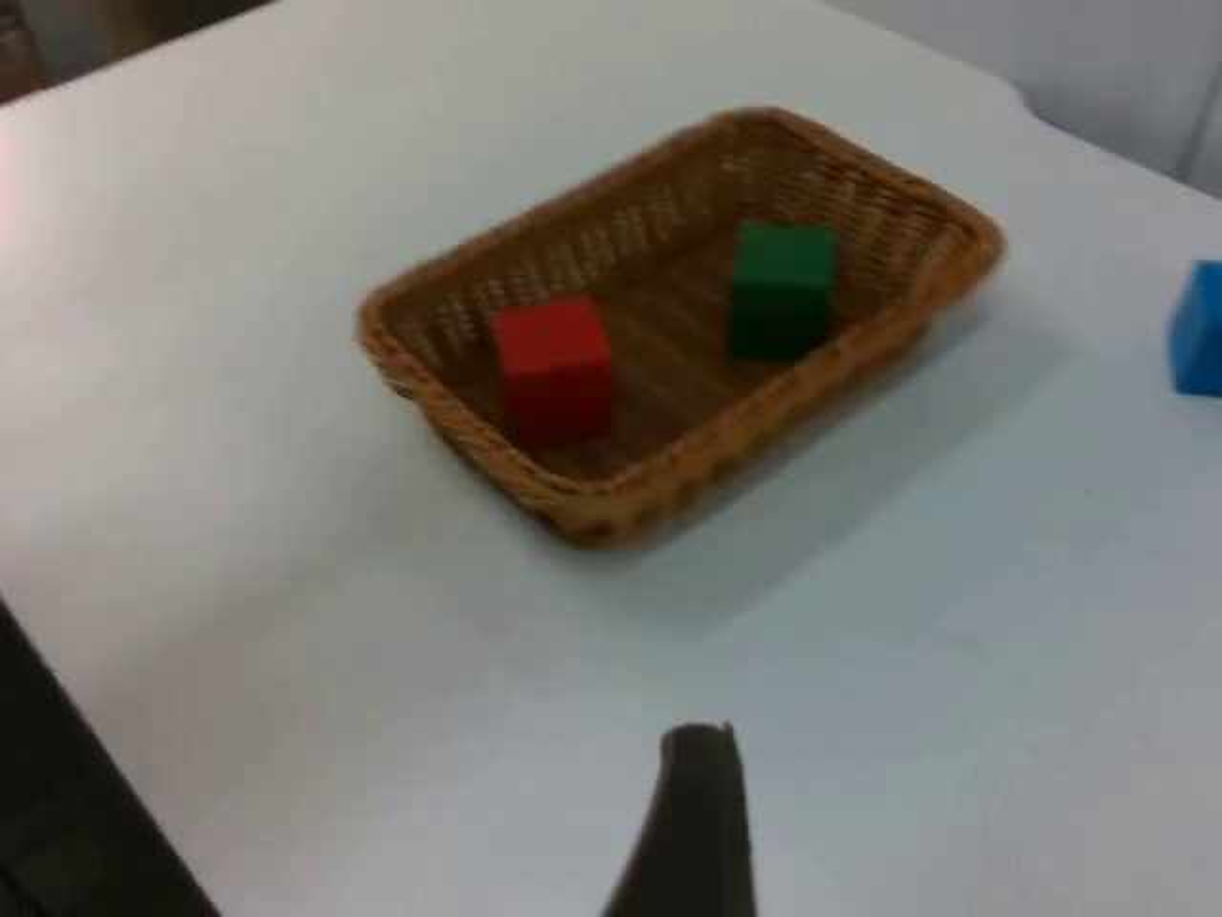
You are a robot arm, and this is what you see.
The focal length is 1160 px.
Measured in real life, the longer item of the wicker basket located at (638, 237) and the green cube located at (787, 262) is the wicker basket.
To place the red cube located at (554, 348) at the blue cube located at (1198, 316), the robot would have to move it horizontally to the right in the image.
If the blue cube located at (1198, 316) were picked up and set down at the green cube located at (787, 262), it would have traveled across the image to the left.
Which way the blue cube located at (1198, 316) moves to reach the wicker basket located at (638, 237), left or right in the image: left.
